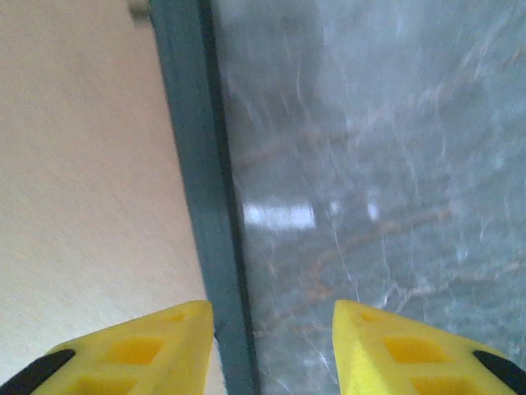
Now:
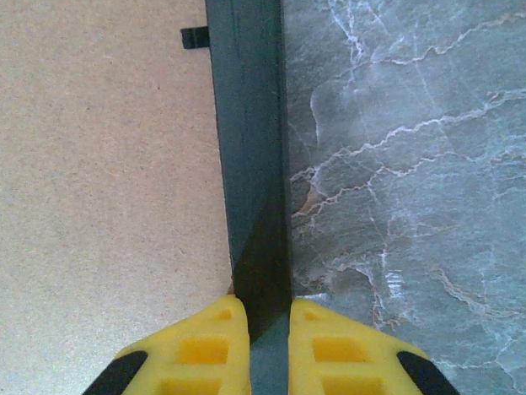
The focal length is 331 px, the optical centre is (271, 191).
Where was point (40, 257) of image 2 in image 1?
out of view
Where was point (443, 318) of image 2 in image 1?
out of view
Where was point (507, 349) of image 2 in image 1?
out of view
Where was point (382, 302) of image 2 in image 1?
out of view
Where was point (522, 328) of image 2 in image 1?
out of view
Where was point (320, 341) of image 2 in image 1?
on the gripper
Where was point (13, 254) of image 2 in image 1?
out of view
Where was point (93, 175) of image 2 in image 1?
out of view
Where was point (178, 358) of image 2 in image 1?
on the gripper
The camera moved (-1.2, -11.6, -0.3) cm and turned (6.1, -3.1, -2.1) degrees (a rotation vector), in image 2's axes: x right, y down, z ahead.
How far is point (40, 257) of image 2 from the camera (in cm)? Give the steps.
Match in image 1: out of view, so can't triangulate
Depth ~ 10.7 cm
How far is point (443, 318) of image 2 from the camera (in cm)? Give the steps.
Match in image 1: out of view, so can't triangulate
Depth ~ 10.1 cm
